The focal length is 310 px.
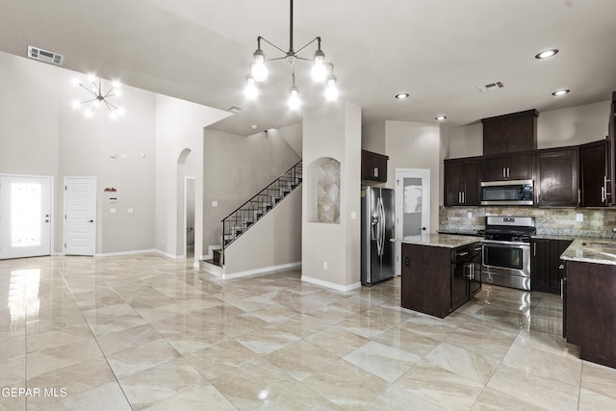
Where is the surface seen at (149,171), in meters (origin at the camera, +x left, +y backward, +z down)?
(4.72, -9.13, -1.00)

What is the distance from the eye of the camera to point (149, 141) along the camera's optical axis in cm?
912

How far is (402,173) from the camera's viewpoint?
20.3 ft

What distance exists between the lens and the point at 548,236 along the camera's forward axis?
5.05 m

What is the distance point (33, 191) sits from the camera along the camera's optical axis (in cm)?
787

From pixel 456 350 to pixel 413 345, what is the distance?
15.7 inches

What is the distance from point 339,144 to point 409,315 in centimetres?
280

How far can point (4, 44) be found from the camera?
10.2 ft

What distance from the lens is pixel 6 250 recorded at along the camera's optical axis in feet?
24.8

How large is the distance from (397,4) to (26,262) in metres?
9.31

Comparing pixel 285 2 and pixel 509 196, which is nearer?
pixel 285 2

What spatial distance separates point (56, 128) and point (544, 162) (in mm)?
11052

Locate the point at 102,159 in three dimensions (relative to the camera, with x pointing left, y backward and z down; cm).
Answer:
(561, -836, -126)

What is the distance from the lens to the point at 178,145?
798 centimetres

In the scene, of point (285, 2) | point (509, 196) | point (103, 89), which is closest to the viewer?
point (285, 2)

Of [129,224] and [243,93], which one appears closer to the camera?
[243,93]

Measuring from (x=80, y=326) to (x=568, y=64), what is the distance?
256 inches

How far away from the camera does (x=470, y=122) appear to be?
20.2ft

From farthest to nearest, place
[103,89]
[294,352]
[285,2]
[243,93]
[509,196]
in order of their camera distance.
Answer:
[103,89] → [509,196] → [243,93] → [294,352] → [285,2]

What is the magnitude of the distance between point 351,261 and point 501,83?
11.0ft

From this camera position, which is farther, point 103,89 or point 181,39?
point 103,89

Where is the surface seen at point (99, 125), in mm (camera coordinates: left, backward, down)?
(5710, -8391, -2189)

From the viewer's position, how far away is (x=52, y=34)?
2.91 meters
